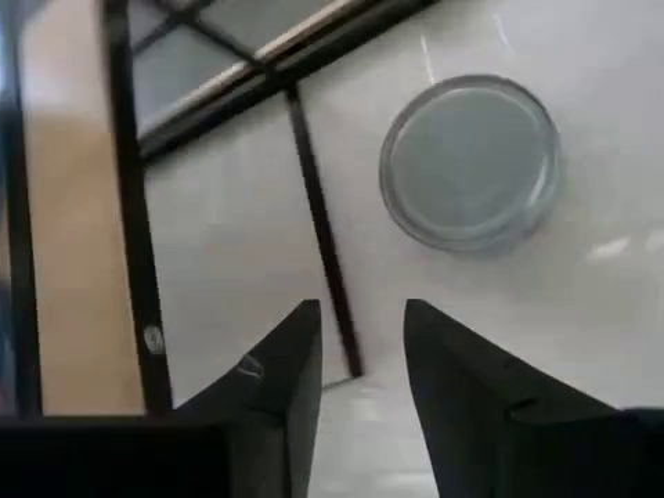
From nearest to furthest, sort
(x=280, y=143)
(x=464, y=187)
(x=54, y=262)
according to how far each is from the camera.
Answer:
(x=54, y=262) < (x=464, y=187) < (x=280, y=143)

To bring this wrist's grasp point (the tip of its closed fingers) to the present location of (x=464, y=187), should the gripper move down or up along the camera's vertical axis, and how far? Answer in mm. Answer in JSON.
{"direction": "up", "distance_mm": 47}

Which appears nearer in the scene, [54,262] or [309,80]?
[54,262]

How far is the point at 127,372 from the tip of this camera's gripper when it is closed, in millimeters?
89

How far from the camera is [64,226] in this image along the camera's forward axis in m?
0.172

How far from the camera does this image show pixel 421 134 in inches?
8.71

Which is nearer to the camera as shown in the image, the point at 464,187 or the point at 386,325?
the point at 464,187

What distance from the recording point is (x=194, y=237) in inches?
13.55

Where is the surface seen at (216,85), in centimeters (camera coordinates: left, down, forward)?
(8.6, -12.1, 33.2)

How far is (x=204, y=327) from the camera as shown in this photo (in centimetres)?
33.1

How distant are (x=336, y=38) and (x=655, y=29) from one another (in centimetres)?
16.4

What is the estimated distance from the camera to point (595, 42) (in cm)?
21.0

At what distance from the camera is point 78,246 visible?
0.546ft

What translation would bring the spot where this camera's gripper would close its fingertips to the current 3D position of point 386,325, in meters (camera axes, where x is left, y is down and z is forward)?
(-0.020, 0.025, 0.145)

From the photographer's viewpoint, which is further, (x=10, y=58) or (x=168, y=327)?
(x=168, y=327)

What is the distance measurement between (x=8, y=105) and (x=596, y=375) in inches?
11.46

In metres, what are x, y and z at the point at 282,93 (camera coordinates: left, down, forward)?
(0.034, -0.107, 0.309)

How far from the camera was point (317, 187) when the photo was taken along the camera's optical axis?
287 millimetres

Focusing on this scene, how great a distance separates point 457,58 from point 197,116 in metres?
0.197

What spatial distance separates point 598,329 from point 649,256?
3.8 cm

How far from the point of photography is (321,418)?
0.890 ft

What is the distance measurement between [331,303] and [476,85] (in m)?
0.145

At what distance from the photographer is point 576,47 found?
0.215 meters

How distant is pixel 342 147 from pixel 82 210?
158 millimetres

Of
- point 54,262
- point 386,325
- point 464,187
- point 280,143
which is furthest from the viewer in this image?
point 280,143

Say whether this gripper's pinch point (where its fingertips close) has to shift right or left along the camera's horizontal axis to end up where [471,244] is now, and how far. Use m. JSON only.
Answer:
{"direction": "right", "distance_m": 0.052}

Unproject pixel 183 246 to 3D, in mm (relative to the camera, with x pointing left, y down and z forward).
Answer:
(116, -2, 350)
